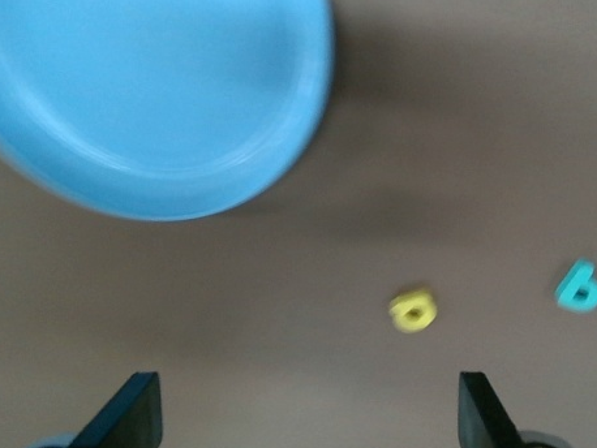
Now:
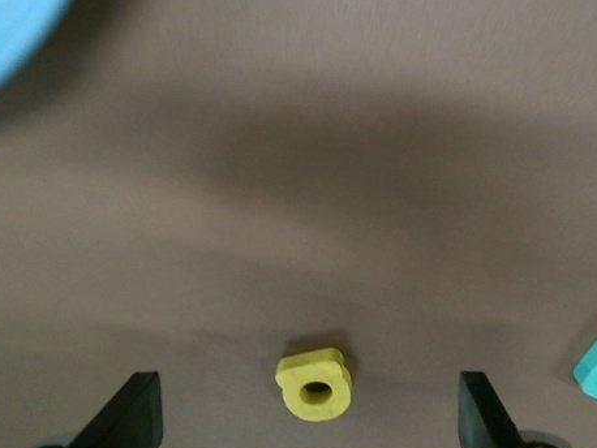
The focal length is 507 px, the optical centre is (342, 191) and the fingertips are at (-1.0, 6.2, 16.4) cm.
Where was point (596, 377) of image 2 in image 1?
[565, 295]
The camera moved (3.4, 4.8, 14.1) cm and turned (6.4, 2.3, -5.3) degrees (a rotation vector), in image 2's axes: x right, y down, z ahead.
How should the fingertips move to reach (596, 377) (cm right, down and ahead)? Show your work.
In image 1: (565, 295)
Lens distortion: small
Without the rotation = (565, 295) rotated by (-6.4, -2.3, 5.3) degrees = (534, 373)
Parallax in x = 534 - 596 = -62 px
Pixels from centre = 534 - 342 = 192 px
Depth = (focal length × move right - pixels from centre × move ahead) / parallax = (507 × 3.4 - 192 × 14.1) / (-62) = (1723.8 - 2707.2) / (-62) = -983.4 / (-62) = 15.9 cm
Right of the camera = (x - centre x) × depth / focal length = (596 - 342) × 15.9 / 507 = 8.0 cm
Down from the camera = (y - centre y) × depth / focal length = (377 - 191) × 15.9 / 507 = 5.8 cm
Offset = (right, down, depth) - fingertips = (8.0, 5.8, 15.9) - (-1.0, 6.2, 16.4) = (9.0, -0.4, -0.5) cm
If I closed now, would that point be between the fingertips? no
